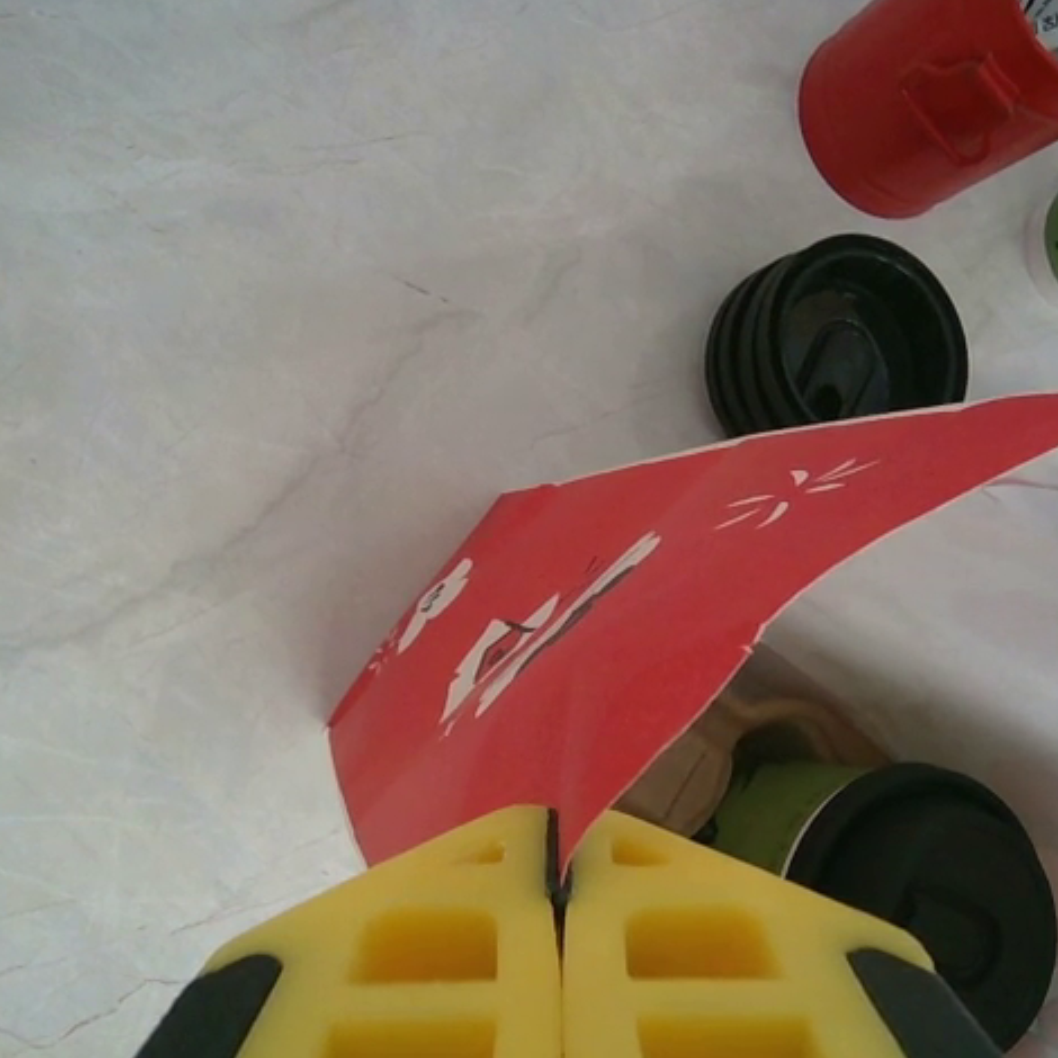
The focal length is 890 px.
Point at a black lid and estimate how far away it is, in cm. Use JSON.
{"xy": [917, 847], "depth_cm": 23.8}
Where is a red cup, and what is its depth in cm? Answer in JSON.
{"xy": [937, 91], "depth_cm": 32.8}
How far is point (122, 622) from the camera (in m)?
0.294
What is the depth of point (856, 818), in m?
0.251
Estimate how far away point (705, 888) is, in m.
0.072
